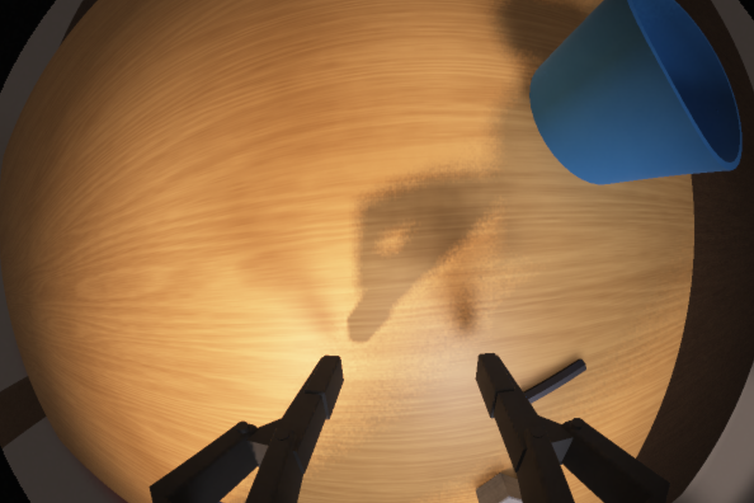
Q1. To reach the mug, how far do I go left or right, up or down, forward or back (inches)?
A1. right: 3.1 inches, up: 4.6 inches, back: 1.2 inches

Q2. Find the left/right offset of the block relative to the tips of the gripper. Answer in inches.
A2. right: 2.8 inches

Q3. Fingertips to the driver bit: how far (inches)?
A3. 3.9 inches

